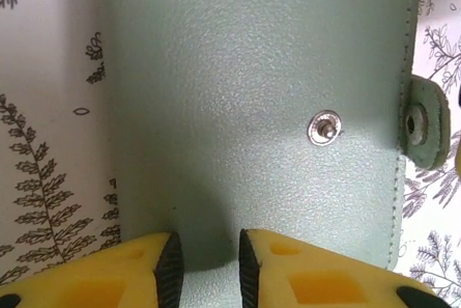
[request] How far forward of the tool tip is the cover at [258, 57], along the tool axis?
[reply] 0.9 centimetres
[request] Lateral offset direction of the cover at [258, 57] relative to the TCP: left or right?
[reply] right
